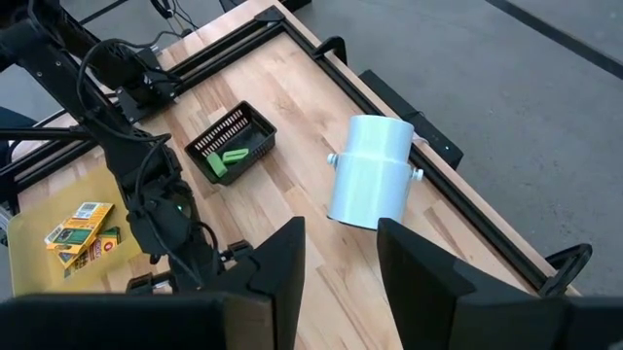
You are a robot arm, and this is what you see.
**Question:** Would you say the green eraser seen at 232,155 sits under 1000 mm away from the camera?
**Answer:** yep

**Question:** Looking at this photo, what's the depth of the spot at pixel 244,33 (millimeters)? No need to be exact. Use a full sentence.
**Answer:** From the look of it, the spot at pixel 244,33 is 787 mm from the camera.

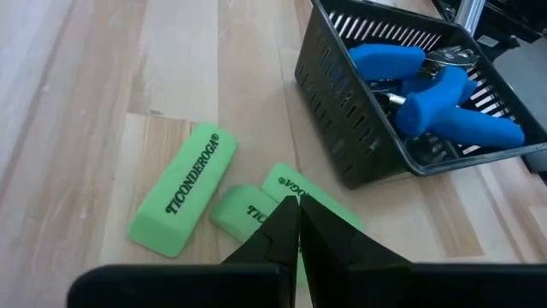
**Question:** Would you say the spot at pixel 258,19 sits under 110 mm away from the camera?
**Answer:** nope

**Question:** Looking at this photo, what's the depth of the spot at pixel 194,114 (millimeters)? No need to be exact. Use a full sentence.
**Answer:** From the look of it, the spot at pixel 194,114 is 145 mm from the camera.

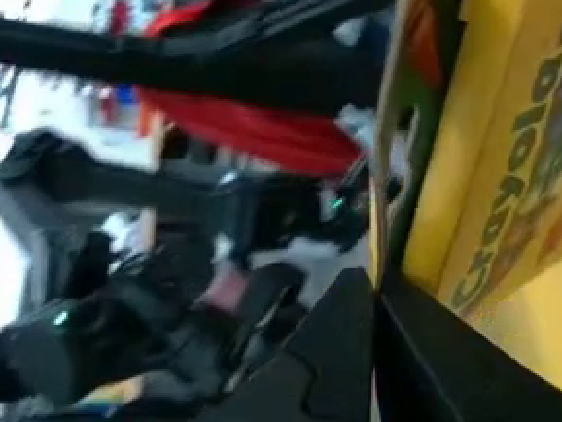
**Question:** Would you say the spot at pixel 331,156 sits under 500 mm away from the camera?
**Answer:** nope

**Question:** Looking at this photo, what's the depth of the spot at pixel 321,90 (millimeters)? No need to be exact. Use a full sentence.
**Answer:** From the look of it, the spot at pixel 321,90 is 528 mm from the camera.

